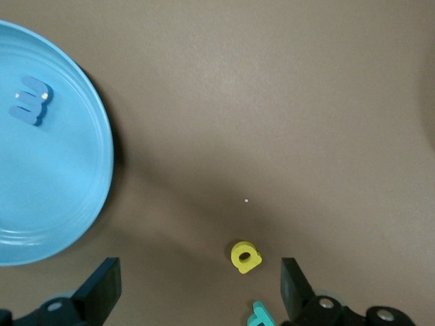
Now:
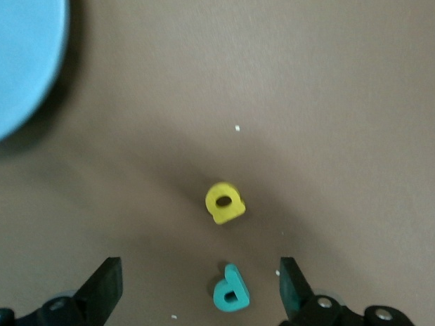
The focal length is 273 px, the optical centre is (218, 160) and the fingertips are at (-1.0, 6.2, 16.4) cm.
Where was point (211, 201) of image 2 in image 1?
[235, 258]
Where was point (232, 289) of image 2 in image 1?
[261, 321]
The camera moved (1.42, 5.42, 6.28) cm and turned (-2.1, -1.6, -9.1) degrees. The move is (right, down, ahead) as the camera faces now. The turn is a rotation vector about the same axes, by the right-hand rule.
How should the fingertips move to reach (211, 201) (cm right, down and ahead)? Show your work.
In image 1: (235, 258)
Lens distortion: small
Corrected for the turn = (235, 258) rotated by (2.1, 1.6, 9.1) degrees = (228, 249)
Parallax in y = 249 - 201 = 48 px
Pixels from centre = 249 - 160 = 89 px
Depth = (focal length * move down - pixels from centre * move ahead) / parallax = (273 * 5.42 - 89 * 6.28) / 48 = (1479.66 - 558.92) / 48 = 920.74 / 48 = 19.2 cm
Right of the camera = (x - centre x) * depth / focal length = (211 - 218) * 19.2 / 273 = -0.5 cm
Down from the camera = (y - centre y) * depth / focal length = (201 - 160) * 19.2 / 273 = 2.9 cm
From the fingertips = (right, down, depth) - fingertips = (-0.5, 2.9, 19.2) - (-1.0, 6.2, 16.4) = (0.5, -3.3, 2.8) cm
Between the fingers? no
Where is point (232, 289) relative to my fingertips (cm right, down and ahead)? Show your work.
In image 1: (261, 321)
Lens distortion: small
Corrected for the turn = (261, 321) rotated by (2.1, 1.6, 9.1) degrees = (243, 314)
Parallax in y = 314 - 289 = 25 px
Pixels from centre = 314 - 160 = 154 px
Depth = (focal length * move down - pixels from centre * move ahead) / parallax = (273 * 5.42 - 154 * 6.28) / 25 = (1479.66 - 967.12) / 25 = 512.54 / 25 = 20.5 cm
Right of the camera = (x - centre x) * depth / focal length = (232 - 218) * 20.5 / 273 = 1.1 cm
Down from the camera = (y - centre y) * depth / focal length = (289 - 160) * 20.5 / 273 = 9.7 cm
From the fingertips = (right, down, depth) - fingertips = (1.1, 9.7, 20.5) - (-1.0, 6.2, 16.4) = (2.1, 3.5, 4.1) cm
Between the fingers? no
